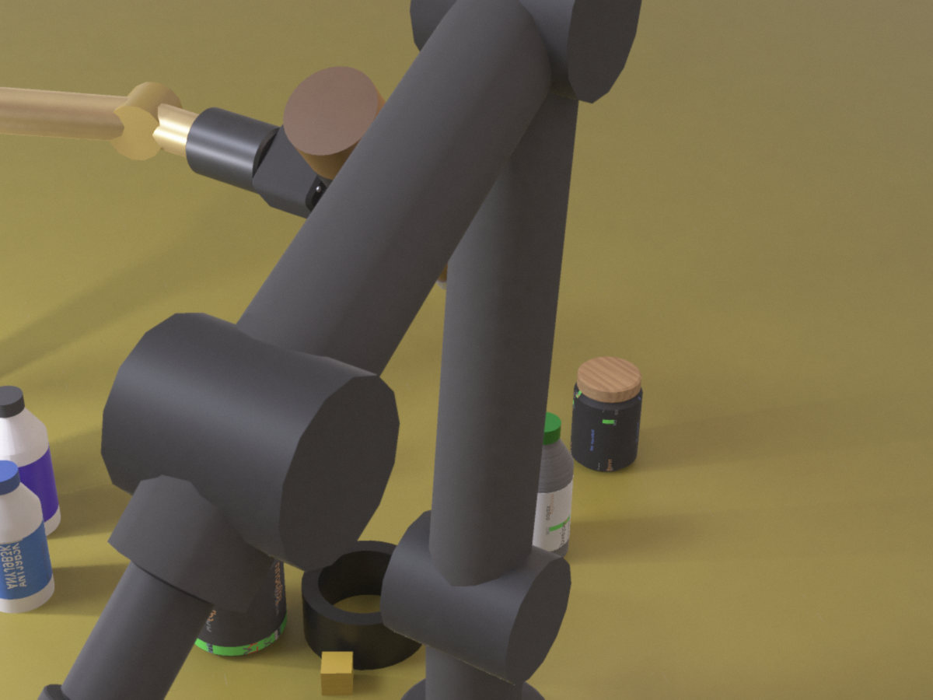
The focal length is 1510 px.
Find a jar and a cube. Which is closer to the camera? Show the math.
Jar: pixel (606, 414), depth ≈ 137.9 cm
Cube: pixel (337, 673), depth ≈ 116.0 cm
Depths: 116.0 < 137.9
Closer to the camera: cube
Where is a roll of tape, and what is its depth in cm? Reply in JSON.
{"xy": [351, 627], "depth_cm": 117.3}
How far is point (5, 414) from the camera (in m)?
1.267
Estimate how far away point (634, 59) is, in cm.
231.2
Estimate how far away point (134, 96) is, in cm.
135.5
